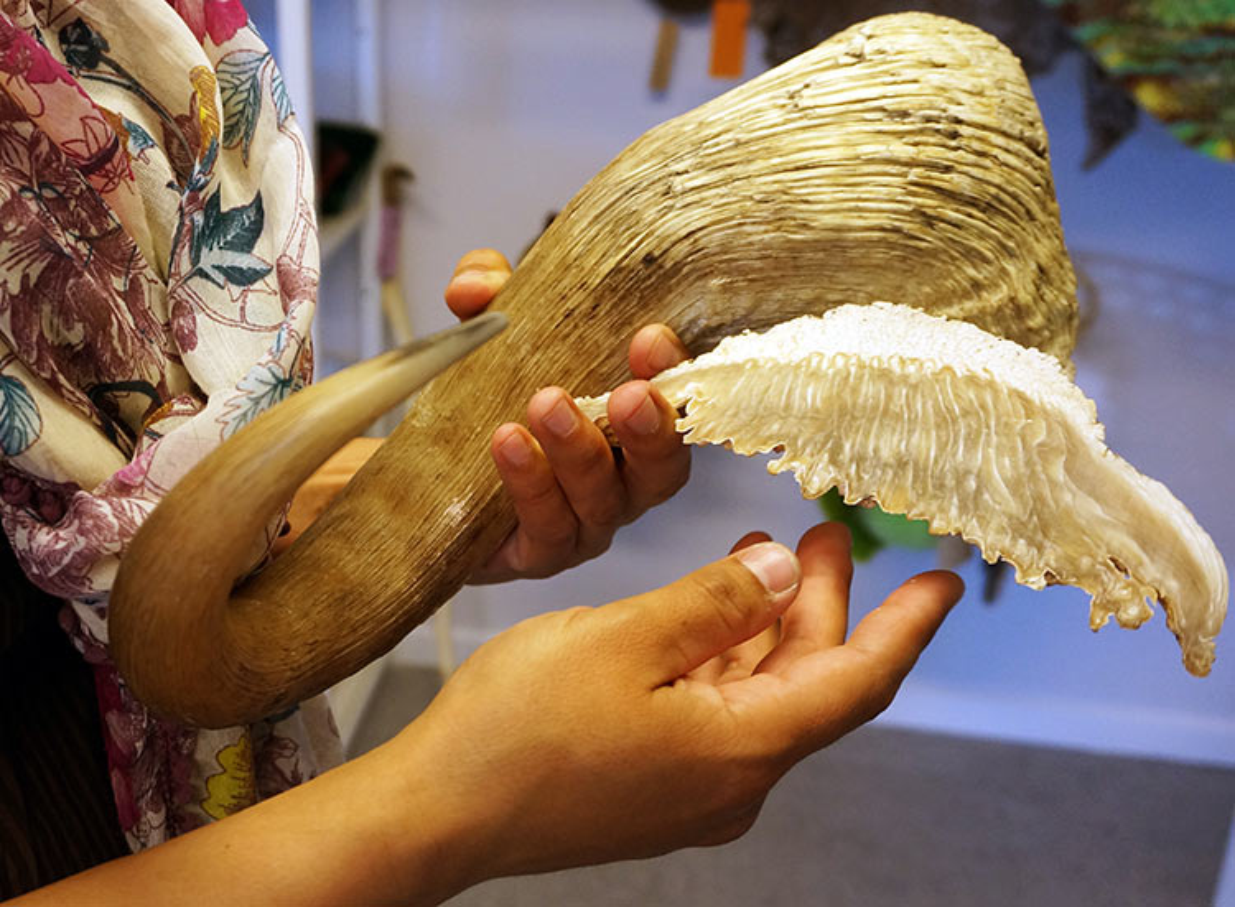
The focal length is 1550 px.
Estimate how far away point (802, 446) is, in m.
0.462
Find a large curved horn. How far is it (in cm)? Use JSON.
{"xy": [613, 264], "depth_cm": 50.1}
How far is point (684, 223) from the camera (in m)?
0.494
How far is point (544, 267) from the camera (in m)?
0.515
